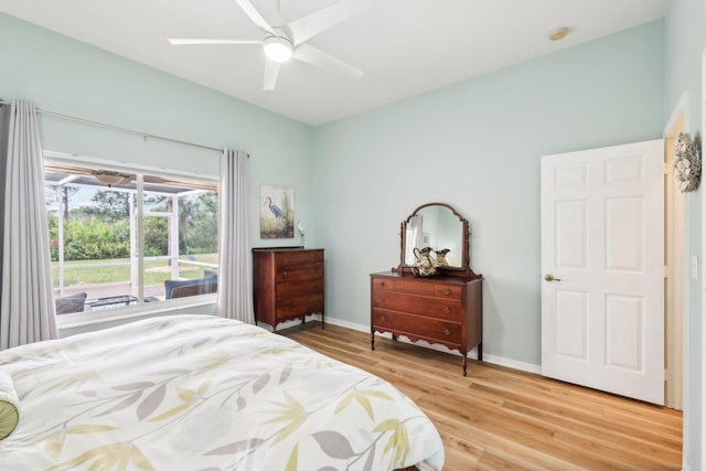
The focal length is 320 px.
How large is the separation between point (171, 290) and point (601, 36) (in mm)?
4649

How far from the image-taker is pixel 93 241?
2.96m

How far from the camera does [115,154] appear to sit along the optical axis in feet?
9.79

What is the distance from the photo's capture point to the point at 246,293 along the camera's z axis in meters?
3.84

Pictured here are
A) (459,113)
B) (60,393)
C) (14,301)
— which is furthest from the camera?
(459,113)

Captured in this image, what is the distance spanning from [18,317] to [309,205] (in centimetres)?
324

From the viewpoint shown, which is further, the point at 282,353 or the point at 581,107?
the point at 581,107

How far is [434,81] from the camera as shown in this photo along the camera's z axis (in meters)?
3.45

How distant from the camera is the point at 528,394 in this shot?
261cm

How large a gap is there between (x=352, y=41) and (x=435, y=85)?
121 cm

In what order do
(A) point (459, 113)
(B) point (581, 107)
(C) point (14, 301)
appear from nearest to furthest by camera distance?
1. (C) point (14, 301)
2. (B) point (581, 107)
3. (A) point (459, 113)

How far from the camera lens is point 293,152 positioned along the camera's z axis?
4.62m

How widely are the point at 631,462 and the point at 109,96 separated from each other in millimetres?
4688

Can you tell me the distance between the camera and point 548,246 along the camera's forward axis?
9.36 feet

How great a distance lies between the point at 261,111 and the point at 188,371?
11.7 feet

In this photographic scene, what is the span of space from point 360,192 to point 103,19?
294cm

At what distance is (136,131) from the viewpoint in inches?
121

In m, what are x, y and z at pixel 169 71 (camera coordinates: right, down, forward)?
(-1.85, -1.65, 3.26)

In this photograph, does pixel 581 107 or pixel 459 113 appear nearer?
pixel 581 107

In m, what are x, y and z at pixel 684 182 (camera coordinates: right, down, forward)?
(1.62, -0.26, 1.58)

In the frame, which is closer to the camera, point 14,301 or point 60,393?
point 60,393

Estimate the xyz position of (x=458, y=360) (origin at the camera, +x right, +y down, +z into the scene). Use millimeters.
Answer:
(1080, 1278, 3324)

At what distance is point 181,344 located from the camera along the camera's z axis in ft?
5.43
